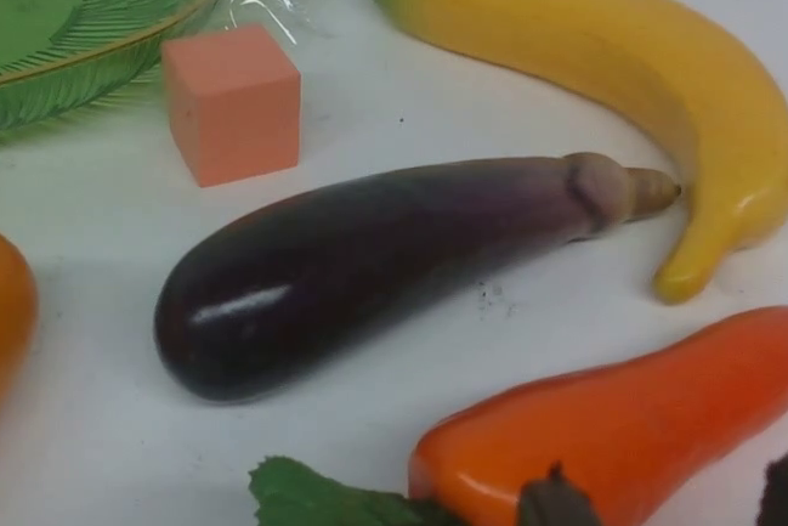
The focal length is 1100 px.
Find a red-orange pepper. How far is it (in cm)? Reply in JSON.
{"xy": [638, 418], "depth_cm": 23.9}
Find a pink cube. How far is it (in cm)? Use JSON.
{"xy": [233, 78], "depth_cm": 33.4}
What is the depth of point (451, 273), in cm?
28.7
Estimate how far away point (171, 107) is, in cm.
36.1
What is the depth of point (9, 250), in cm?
28.4
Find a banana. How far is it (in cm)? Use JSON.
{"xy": [562, 23], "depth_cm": 36.9}
